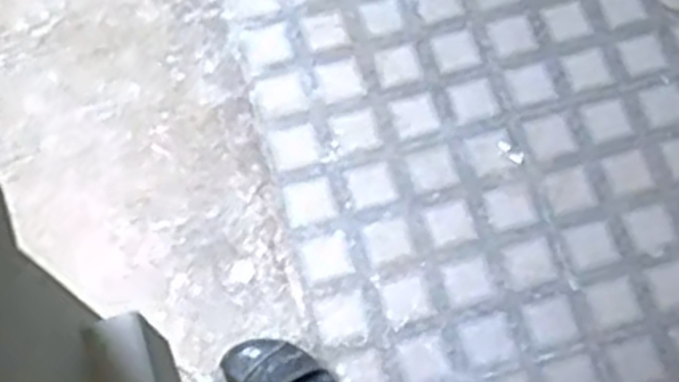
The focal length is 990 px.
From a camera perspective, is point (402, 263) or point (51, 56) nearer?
point (402, 263)

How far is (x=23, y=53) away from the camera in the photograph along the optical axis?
1.765 m

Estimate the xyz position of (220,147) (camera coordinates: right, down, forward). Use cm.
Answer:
(-19.0, -7.0, 168.1)

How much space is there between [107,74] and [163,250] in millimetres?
336

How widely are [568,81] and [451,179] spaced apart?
286 mm

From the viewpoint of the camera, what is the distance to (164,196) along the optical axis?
1653mm

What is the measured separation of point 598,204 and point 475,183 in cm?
20.6

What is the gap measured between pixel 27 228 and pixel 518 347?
78.8 centimetres

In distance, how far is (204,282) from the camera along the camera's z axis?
158.3 centimetres

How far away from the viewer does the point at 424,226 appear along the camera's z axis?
5.186 feet

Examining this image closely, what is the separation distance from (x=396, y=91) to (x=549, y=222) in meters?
0.339

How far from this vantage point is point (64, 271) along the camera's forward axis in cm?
159.0

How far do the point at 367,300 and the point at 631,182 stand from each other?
0.483 meters

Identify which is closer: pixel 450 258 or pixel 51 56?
pixel 450 258

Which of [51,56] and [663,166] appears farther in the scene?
[51,56]

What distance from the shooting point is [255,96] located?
169.4cm

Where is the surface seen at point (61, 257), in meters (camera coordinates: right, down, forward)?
(-0.423, 0.105, 1.609)

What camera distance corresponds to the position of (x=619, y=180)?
1.610m

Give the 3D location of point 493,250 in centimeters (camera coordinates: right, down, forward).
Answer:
(24.1, 9.3, 154.5)

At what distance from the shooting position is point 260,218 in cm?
161.2

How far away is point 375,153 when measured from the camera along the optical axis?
162.6 cm
